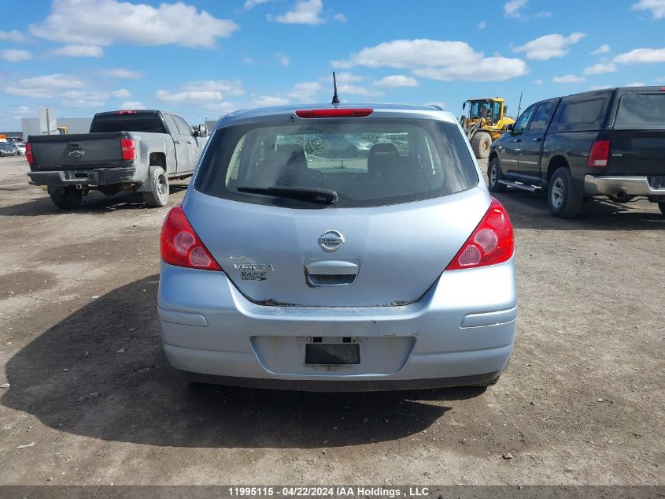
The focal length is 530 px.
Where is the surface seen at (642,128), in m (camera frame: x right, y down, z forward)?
(4.62, -1.80, 7.84)

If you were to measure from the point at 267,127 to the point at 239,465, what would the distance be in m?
1.82

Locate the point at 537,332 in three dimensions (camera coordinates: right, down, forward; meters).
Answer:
(1.70, 0.69, 4.37)

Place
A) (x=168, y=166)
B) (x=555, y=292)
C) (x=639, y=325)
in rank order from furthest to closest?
1. (x=168, y=166)
2. (x=555, y=292)
3. (x=639, y=325)

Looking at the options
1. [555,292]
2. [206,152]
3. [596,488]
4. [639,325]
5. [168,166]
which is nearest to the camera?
[596,488]

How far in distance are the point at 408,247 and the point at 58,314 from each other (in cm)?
378

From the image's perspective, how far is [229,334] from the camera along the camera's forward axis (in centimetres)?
264

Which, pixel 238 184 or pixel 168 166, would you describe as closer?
pixel 238 184

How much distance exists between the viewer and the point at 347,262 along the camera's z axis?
2.59 m

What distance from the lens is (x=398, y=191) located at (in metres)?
2.77

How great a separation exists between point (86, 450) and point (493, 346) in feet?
7.21

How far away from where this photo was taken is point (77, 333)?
4434 millimetres

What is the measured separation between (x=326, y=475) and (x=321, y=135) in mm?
1804

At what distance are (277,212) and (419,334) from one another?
940 mm

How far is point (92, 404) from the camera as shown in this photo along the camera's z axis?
3.25 metres

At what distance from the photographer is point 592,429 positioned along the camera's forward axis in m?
2.95

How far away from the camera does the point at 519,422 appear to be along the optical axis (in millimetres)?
3029

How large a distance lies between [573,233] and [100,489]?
7614 millimetres

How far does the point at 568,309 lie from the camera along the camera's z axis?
4883 millimetres

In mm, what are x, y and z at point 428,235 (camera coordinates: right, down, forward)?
(480, -71, 2629)

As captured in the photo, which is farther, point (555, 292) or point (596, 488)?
point (555, 292)

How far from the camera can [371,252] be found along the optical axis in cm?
259

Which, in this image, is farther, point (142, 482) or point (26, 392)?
point (26, 392)
